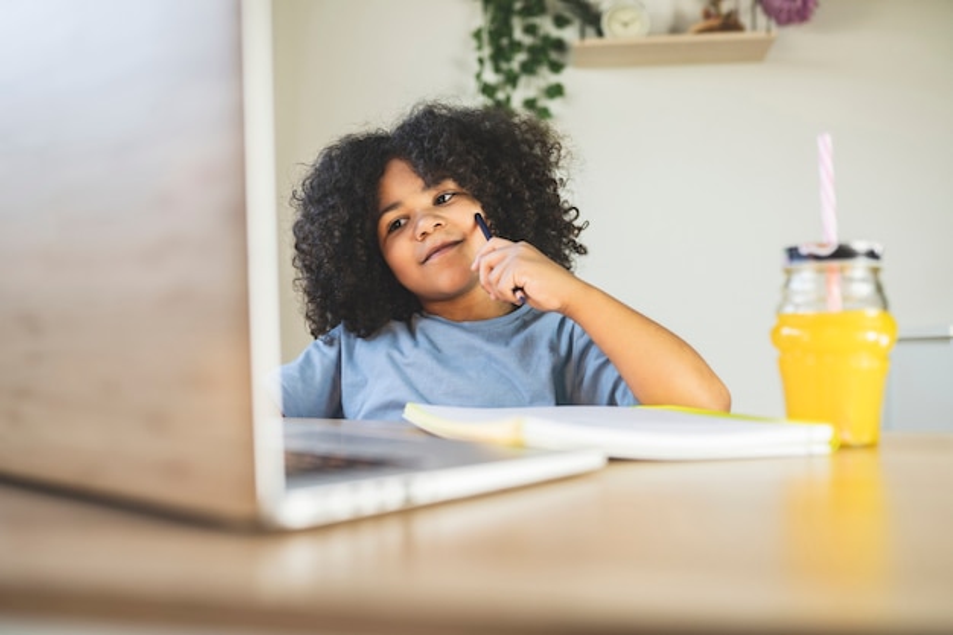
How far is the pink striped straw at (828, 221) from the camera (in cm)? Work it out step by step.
Endpoints: (824, 132), (834, 311)
Actual span ≈ 12.9 cm
Apparent span = √((834 - 824)² + (311 - 132)²) = 179 px
Focal length ≈ 880 px
Depth = focal length × actual span / apparent span = 880 × 12.9 / 179 = 63.4 cm
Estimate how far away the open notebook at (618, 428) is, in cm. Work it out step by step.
Endpoints: (416, 426), (834, 428)
Actual span ≈ 24.8 cm
Apparent span = √((834 - 416)² + (428 - 426)²) = 418 px
Depth = focal length × actual span / apparent span = 880 × 24.8 / 418 = 52.2 cm
